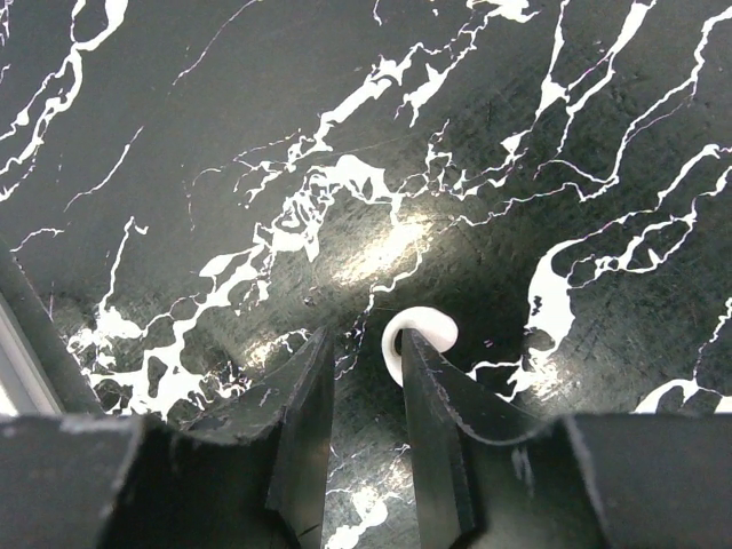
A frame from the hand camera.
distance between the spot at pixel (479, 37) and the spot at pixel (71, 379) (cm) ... 22.4
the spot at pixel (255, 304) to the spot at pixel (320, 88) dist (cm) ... 8.7
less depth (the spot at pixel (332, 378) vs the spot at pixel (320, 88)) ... spot at pixel (332, 378)
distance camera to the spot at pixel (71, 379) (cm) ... 20.3
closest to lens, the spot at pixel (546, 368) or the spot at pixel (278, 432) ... spot at pixel (278, 432)
